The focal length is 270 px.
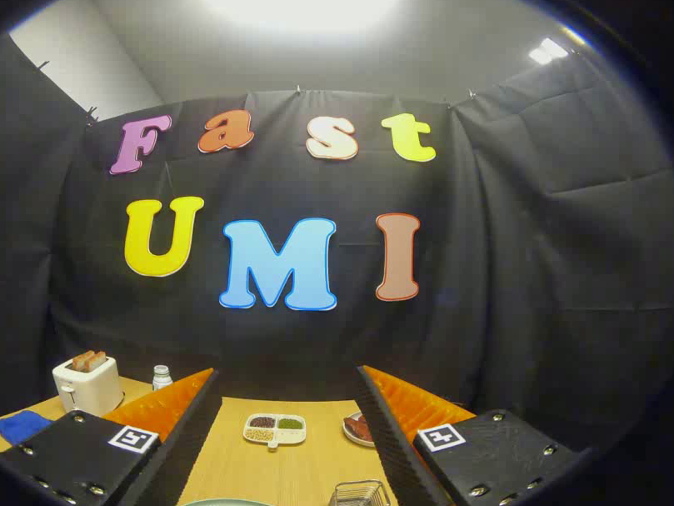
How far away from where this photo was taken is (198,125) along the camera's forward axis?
77.8cm

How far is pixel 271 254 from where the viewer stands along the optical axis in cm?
74.6

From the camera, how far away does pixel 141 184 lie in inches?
28.43

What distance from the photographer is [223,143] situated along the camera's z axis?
777 mm

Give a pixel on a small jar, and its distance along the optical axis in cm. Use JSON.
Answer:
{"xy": [162, 377], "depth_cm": 46.0}

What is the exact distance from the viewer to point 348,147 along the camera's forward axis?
835 millimetres

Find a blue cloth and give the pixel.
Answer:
(21,426)

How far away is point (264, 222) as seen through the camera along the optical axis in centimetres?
76.0

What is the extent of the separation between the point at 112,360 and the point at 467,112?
62.81 inches

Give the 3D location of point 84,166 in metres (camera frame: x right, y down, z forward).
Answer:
(-0.980, -0.430, 0.687)

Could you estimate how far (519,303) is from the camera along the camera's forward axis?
690 millimetres

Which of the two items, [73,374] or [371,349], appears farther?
[371,349]

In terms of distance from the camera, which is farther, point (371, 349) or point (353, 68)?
point (353, 68)

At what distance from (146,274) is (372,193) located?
0.76 metres

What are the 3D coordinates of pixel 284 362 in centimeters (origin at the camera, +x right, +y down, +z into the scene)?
(-14.2, 36.1, 71.9)

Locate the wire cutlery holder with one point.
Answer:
(358, 504)

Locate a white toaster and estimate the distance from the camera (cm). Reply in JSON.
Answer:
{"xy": [87, 383], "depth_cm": 33.4}

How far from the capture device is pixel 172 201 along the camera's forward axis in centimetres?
73.0

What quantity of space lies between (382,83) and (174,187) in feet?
4.97

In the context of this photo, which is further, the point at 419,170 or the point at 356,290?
the point at 419,170

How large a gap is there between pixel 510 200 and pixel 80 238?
150.5 cm
